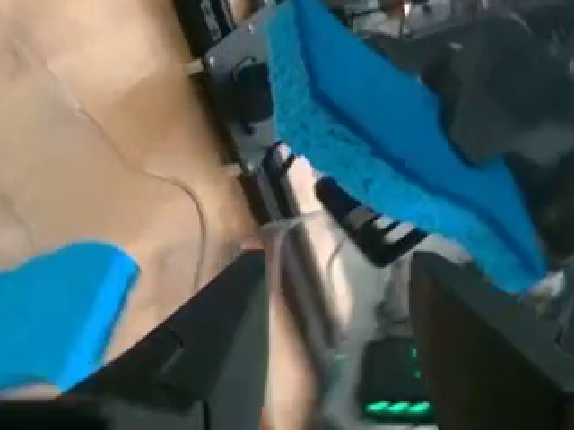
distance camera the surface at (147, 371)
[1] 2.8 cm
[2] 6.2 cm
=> [2]
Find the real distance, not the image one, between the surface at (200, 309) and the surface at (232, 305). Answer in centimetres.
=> 0.5 cm
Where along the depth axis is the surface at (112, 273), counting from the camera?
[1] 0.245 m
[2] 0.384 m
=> [1]
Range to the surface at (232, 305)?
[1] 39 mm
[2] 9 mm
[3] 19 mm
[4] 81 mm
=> [4]
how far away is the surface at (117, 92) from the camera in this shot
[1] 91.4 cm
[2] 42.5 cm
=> [2]
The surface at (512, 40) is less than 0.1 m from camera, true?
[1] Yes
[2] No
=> [2]
